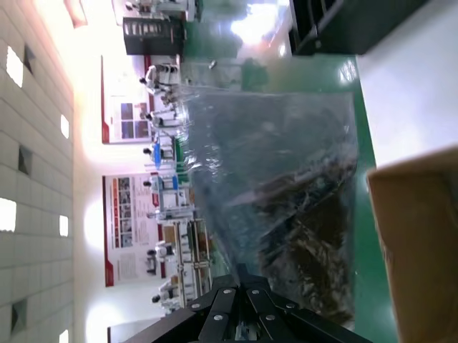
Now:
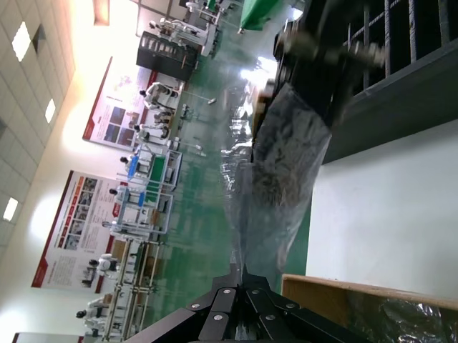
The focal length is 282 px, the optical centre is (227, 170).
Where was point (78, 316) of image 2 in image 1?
[154, 301]
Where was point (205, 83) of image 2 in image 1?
[200, 50]
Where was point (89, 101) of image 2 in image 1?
[96, 106]
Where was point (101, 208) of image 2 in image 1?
[141, 202]
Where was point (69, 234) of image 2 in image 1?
[121, 233]
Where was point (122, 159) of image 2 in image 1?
[144, 151]
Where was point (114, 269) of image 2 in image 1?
[171, 253]
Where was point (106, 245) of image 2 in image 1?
[157, 234]
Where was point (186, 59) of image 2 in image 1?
[173, 32]
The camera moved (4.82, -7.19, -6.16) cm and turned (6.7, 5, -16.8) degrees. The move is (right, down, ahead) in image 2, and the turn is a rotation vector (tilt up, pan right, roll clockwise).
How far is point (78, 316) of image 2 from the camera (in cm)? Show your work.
In image 1: (154, 301)
Lens distortion: small
With the camera's turn undone = (154, 301) rotated by (-6.7, -5, 16.8) degrees = (78, 315)
Shift in y = 315 − 316 = -1 px, too small to triangulate
Depth by eye ≈ 615.2 cm
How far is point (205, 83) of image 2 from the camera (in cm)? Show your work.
In image 1: (200, 50)
Lens distortion: small
With the camera's turn undone = (200, 50) rotated by (-6.7, -5, 16.8) degrees = (207, 80)
Shift in y = 80 − 83 = -3 px, too small to triangulate
Depth by eye ≈ 636.4 cm
